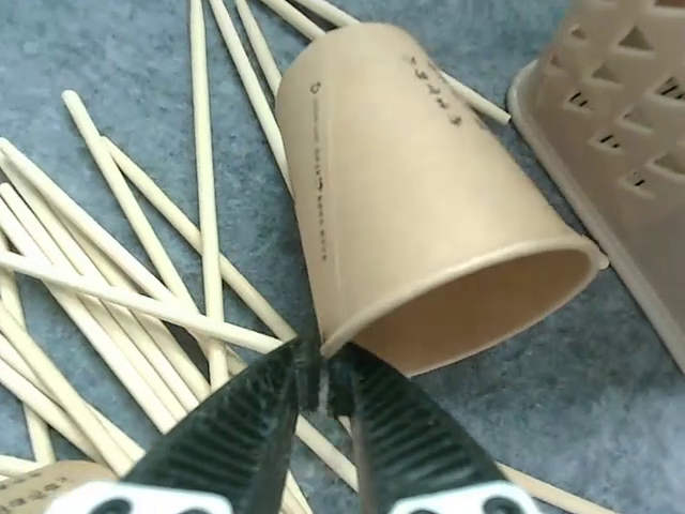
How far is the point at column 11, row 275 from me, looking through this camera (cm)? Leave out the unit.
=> 17.3
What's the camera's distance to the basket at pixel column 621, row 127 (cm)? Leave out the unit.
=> 14.3
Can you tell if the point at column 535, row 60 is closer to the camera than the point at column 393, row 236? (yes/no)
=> No
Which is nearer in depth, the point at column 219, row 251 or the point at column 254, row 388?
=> point at column 254, row 388
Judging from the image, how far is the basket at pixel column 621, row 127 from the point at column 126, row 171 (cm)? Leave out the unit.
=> 16.8
